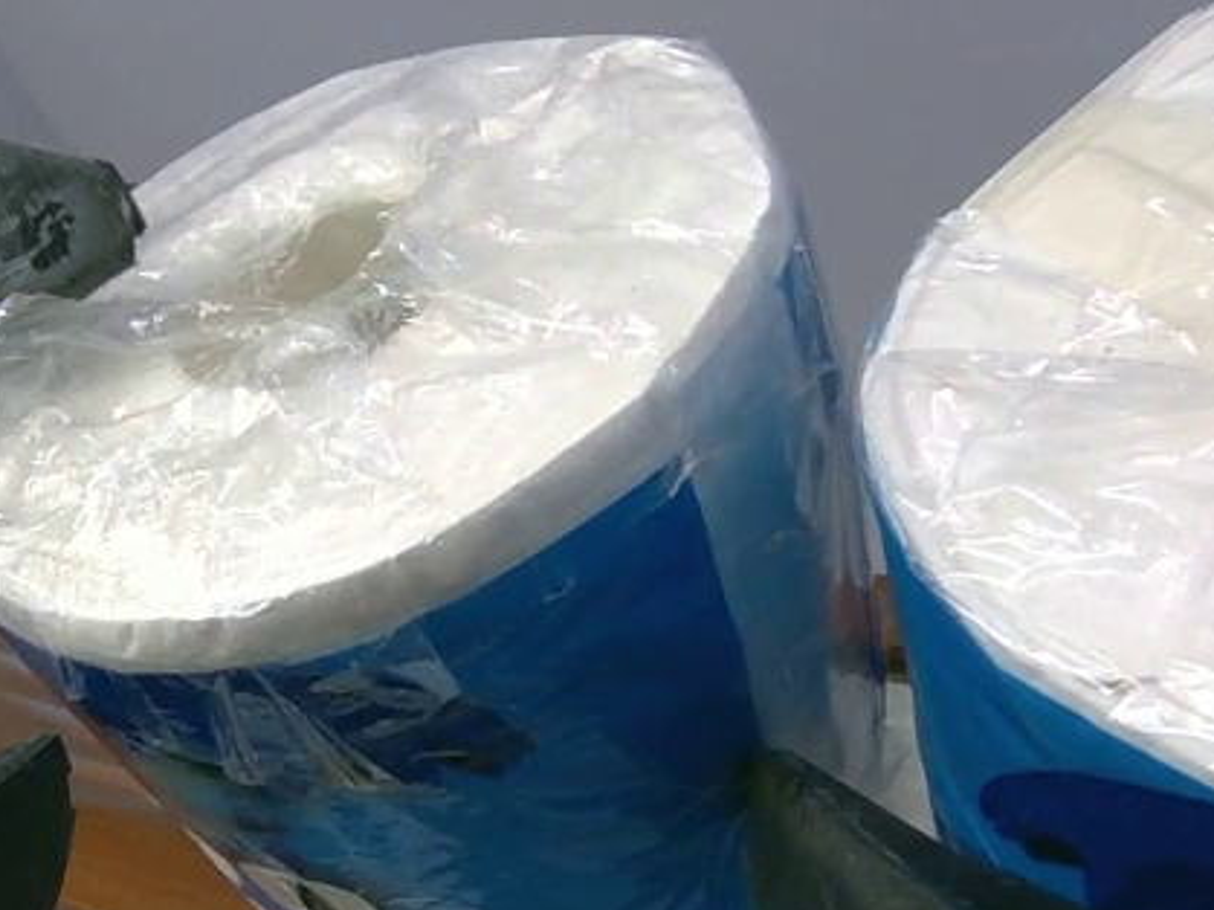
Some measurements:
i need the depth for the blue-wrapped paper towel roll at (375,494)
Answer in centimeters. Answer: approx. 11.5 cm
Can you estimate how wide the blue-wrapped paper towel roll at (375,494) actually is (centimeters)? Answer: approx. 9.0 cm
